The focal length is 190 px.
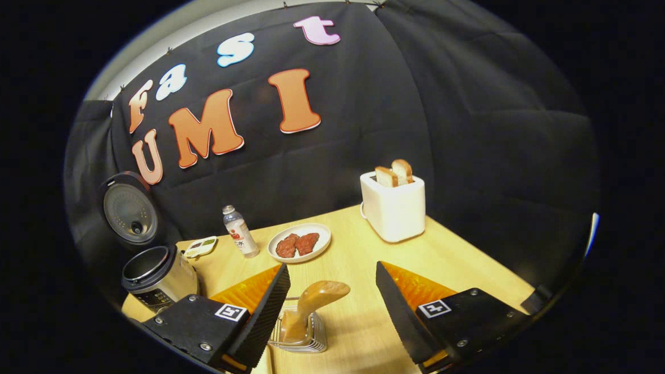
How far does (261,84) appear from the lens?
0.587 metres

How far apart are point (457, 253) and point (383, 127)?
1.961ft

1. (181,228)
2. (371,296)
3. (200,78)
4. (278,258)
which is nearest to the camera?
(371,296)

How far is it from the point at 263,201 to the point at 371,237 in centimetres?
47.8

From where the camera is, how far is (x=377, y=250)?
42.8 cm

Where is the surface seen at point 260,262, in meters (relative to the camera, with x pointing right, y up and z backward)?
(-0.217, -0.262, -0.474)

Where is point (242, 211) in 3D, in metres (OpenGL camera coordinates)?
(-0.397, -0.123, -0.728)

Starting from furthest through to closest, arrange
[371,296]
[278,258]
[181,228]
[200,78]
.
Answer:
[181,228] → [200,78] → [278,258] → [371,296]

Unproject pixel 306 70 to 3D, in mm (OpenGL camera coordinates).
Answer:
(-104, 546, -595)

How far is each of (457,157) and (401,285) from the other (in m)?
0.733

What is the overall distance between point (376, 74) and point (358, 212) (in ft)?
2.211

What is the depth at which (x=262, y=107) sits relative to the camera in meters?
0.621

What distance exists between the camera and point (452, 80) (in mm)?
484

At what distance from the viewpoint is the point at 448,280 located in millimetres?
250

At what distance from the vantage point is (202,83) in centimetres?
52.5

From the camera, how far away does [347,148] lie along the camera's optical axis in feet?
2.331

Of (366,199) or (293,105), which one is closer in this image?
(366,199)

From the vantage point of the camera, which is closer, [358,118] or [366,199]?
[366,199]

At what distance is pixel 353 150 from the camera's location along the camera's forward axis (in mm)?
715

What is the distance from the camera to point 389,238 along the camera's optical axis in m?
0.428

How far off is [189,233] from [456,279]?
114.2 cm

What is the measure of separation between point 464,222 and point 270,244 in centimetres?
80.0

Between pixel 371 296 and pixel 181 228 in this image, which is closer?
pixel 371 296
